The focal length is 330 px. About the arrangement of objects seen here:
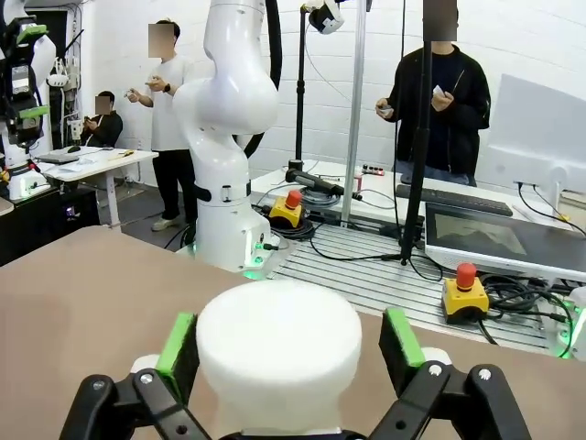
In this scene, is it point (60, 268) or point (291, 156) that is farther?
point (291, 156)

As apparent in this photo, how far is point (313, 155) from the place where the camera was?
8.845ft

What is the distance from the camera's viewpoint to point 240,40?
1.686ft

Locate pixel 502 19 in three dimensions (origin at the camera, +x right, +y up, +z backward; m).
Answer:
(1.551, 1.517, -1.735)

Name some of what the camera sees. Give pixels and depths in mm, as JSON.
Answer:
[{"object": "cap", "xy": [278, 348], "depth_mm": 92}]

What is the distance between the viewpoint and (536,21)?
161.4 centimetres

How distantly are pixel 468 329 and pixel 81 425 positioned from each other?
2.017ft

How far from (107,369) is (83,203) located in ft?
7.725

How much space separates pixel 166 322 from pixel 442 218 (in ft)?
2.579

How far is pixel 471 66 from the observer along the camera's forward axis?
4.080ft

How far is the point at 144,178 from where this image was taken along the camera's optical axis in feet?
12.344

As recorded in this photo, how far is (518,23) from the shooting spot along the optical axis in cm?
168.7

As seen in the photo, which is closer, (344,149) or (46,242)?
(46,242)

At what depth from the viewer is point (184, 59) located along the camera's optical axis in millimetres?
2147

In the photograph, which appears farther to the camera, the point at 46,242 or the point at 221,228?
the point at 46,242

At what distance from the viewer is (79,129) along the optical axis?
3.336m

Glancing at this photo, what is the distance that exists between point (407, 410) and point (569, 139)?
1.239 metres

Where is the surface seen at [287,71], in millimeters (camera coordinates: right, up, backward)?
(-28, 1247, -2489)
